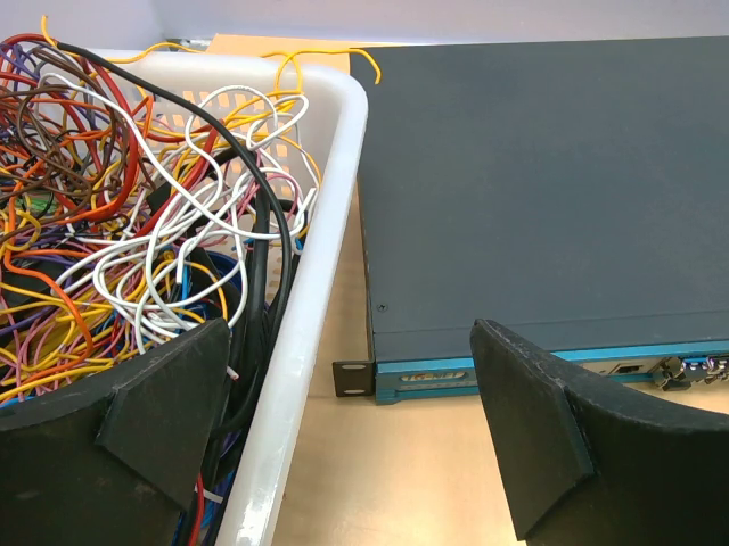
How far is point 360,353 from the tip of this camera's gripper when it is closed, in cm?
10.4

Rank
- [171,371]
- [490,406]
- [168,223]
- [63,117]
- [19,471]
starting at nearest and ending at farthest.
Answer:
1. [19,471]
2. [171,371]
3. [490,406]
4. [168,223]
5. [63,117]

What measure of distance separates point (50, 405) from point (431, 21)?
1.552ft

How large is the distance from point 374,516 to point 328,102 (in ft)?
0.66

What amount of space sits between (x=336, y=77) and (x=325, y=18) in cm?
28.2

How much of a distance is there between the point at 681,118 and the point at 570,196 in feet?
0.40

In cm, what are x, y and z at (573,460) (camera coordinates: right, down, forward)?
(3.7, 3.3, 8.0)

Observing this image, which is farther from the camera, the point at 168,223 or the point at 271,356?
the point at 168,223

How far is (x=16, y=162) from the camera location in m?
0.22

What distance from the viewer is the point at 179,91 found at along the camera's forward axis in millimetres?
242

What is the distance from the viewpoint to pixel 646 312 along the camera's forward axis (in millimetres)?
217

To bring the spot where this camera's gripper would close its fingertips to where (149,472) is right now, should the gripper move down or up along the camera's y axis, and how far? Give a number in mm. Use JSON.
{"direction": "down", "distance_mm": 26}

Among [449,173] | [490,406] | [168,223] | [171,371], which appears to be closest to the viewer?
[171,371]

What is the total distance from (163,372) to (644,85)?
1.238 ft

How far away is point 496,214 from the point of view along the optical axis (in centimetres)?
25.6

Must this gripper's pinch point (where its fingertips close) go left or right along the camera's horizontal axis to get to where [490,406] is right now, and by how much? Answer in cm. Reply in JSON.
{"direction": "right", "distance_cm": 4.3}

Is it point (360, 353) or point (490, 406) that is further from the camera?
point (360, 353)

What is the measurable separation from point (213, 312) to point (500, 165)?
0.649 ft

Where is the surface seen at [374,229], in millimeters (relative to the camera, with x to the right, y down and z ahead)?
(4, -28, 249)

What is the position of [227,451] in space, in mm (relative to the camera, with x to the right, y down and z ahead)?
(-47, 58, 149)

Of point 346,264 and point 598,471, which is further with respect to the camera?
point 346,264

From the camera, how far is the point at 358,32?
45.9cm

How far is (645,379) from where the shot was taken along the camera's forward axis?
231 mm

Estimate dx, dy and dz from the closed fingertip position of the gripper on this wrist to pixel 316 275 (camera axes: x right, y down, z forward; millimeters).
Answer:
(-12, -17, 5)

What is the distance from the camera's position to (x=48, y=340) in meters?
0.17

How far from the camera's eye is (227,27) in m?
0.47

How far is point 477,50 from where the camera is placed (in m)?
0.36
